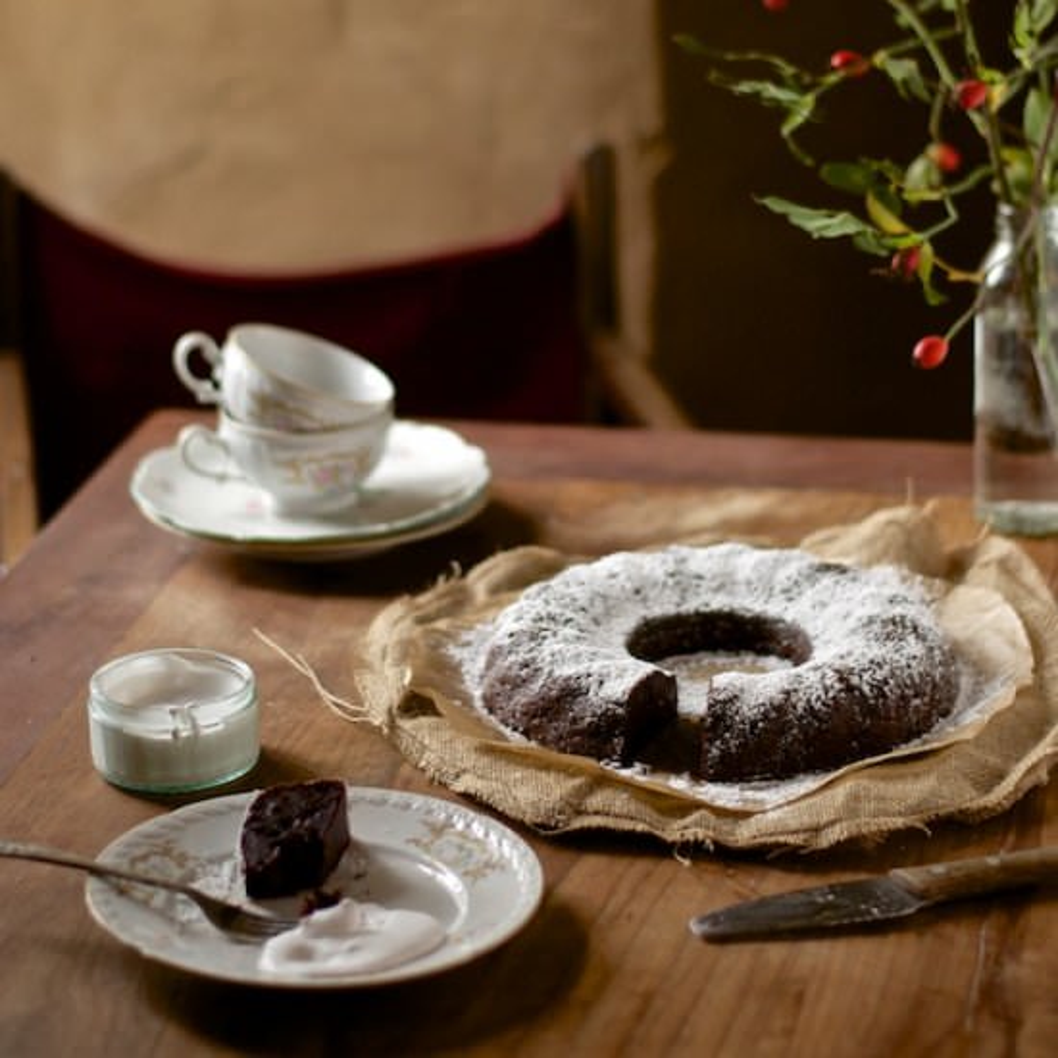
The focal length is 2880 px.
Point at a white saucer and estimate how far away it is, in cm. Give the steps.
Location: (385, 876)
Edges: (89, 895), (539, 876)
Size in the image = √((539 − 89)² + (895 − 876)²) = 450 px
Real size ≈ 18.5 cm
Distance from the camera = focal length × real size ÷ size in the image = 2880 × 18.5 ÷ 450 = 118.4 cm
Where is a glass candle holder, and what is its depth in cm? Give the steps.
Location: (174, 720)
Edges: (89, 724), (256, 716)
Size in the image = √((256 − 89)² + (724 − 716)²) = 167 px
Real size ≈ 7.4 cm
Distance from the camera = focal length × real size ÷ size in the image = 2880 × 7.4 ÷ 167 = 127.6 cm
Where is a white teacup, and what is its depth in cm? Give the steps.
Location: (283, 377)
Edges: (174, 358), (391, 397)
Size in the image = √((391 − 174)² + (397 − 358)²) = 220 px
Real size ≈ 12.2 cm
Distance from the camera = focal length × real size ÷ size in the image = 2880 × 12.2 ÷ 220 = 159.7 cm
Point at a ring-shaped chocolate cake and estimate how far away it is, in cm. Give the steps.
Location: (724, 608)
Edges: (481, 658), (955, 662)
Size in the image = √((955 − 481)² + (662 − 658)²) = 474 px
Real size ≈ 22.0 cm
Distance from the camera = focal length × real size ÷ size in the image = 2880 × 22.0 ÷ 474 = 133.7 cm
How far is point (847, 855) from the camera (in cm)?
122.7
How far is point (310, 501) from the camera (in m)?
1.575
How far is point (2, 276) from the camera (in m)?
2.181
